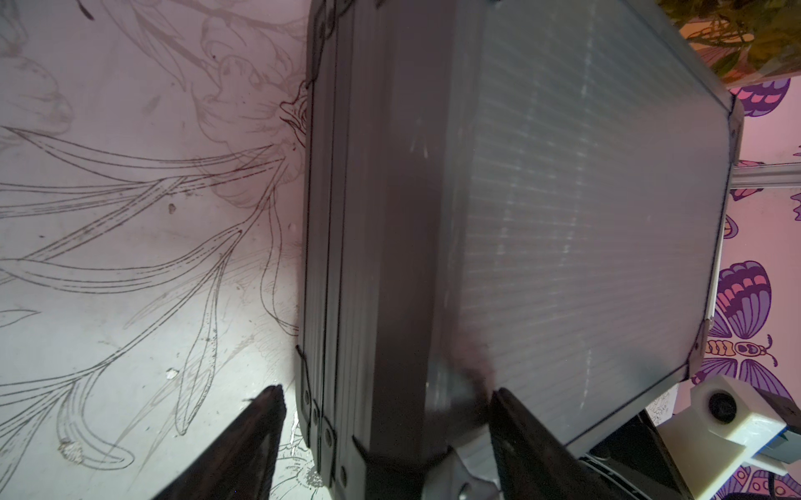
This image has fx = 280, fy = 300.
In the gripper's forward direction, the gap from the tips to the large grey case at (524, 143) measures 0.027 meters.
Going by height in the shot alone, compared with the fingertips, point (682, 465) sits lower.
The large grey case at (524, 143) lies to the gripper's right.
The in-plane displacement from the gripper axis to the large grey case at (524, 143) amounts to 0.041 meters right and 0.075 meters up.
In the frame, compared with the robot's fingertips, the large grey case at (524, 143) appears higher.
